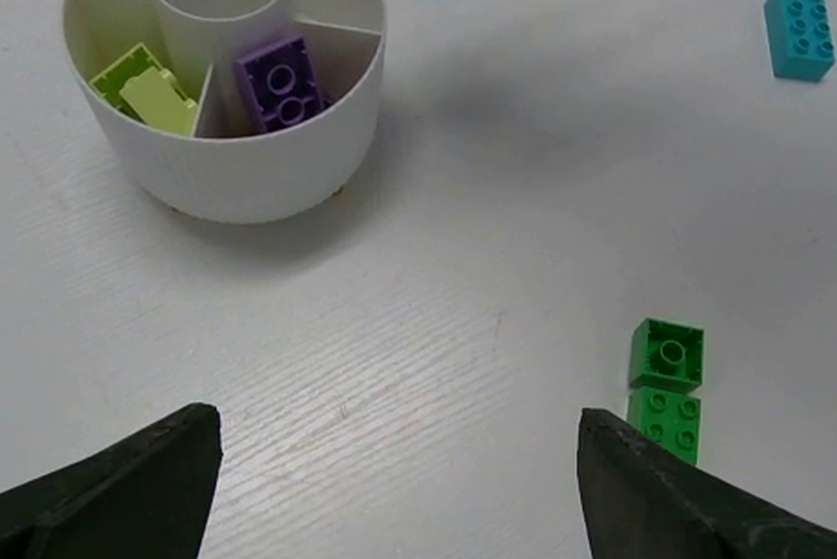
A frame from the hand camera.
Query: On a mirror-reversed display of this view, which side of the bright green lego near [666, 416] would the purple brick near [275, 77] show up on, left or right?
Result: Right
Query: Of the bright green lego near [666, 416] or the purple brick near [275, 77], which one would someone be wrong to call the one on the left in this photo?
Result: The bright green lego
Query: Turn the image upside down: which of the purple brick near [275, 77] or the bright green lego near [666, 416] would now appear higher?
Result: The bright green lego
